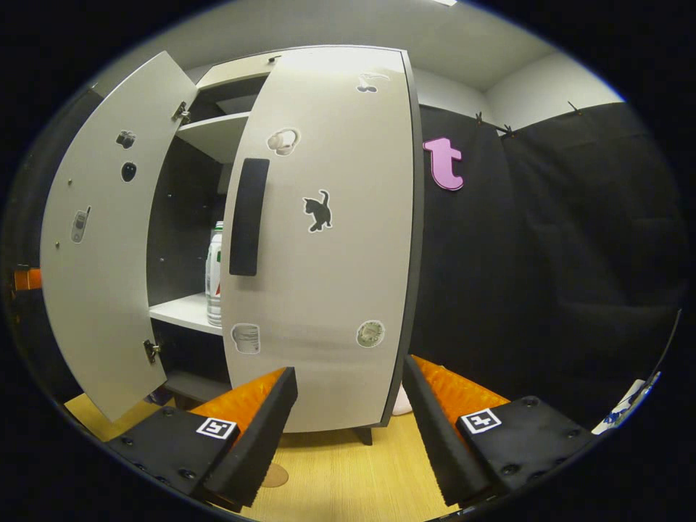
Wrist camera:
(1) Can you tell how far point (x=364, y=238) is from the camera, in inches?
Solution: approx. 12.7 inches
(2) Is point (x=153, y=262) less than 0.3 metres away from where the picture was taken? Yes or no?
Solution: no
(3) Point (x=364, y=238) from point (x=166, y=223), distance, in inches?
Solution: approx. 17.8 inches
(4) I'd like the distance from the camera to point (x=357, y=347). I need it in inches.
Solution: approx. 12.8 inches
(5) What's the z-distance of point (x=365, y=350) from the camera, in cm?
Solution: approx. 32.8 centimetres
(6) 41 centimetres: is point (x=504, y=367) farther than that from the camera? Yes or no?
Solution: yes
